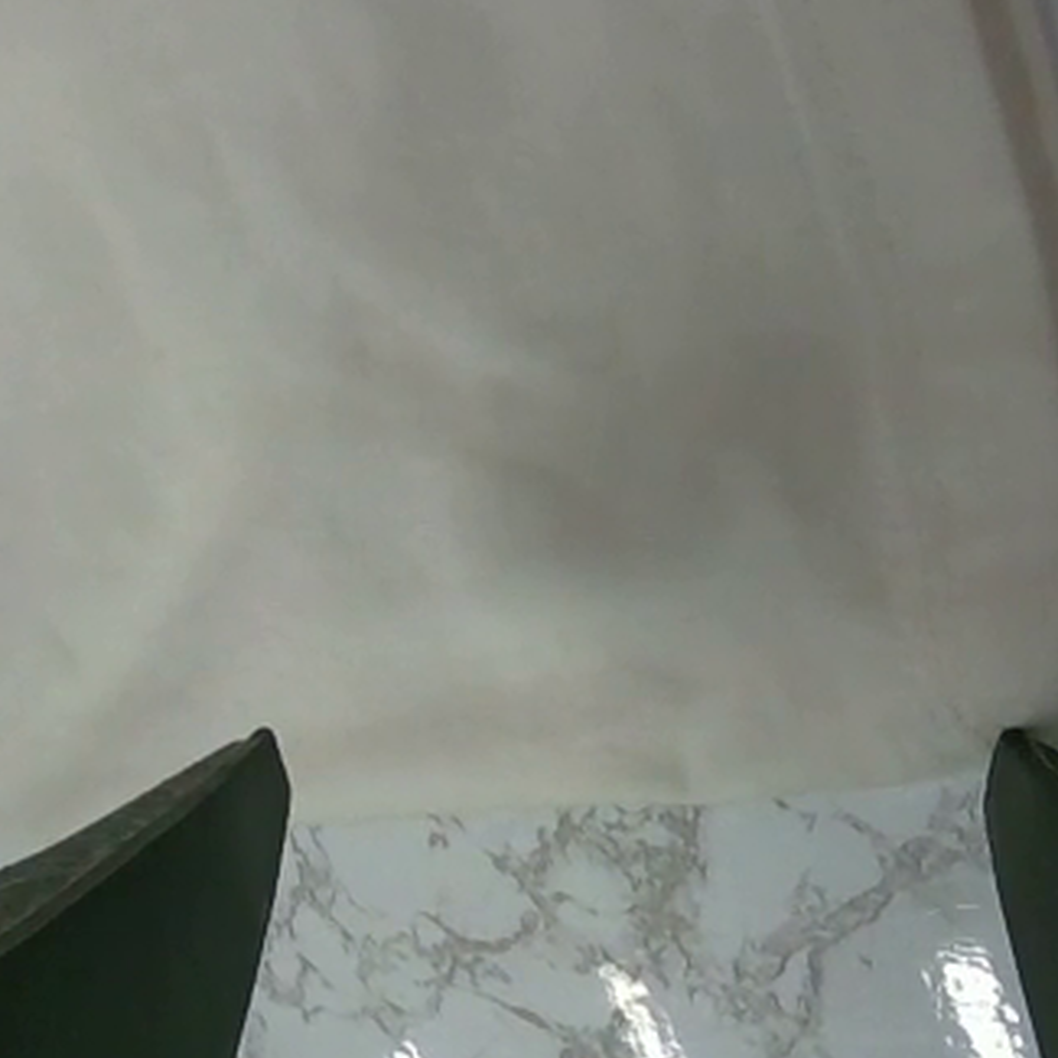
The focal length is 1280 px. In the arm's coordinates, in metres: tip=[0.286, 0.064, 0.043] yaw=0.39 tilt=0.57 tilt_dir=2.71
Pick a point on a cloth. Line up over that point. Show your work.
Cloth: at (454, 297)
Spot straight below the gripper: (722, 657)
Offset right in the picture ≈ -0.040 m
Offset up in the picture ≈ 0.046 m
Picture right, in the arm's axes = (cos(yaw), sin(yaw)) = (cos(0.39), sin(0.39)) = (0.925, 0.380)
Picture up, in the arm's axes = (-sin(yaw), cos(yaw)) = (-0.380, 0.925)
Move = offset right · picture right + offset up · picture up = -0.040 · (0.925, 0.380) + 0.046 · (-0.380, 0.925) = (-0.054, 0.027) m
New position = tip + move = (0.286, 0.064) + (-0.054, 0.027) = (0.232, 0.091) m
Distance to move = √((-0.054)² + 0.027²) = 0.060 m
Already lined up (within 0.02 m)? 0.060 ≥ 0.02, so no
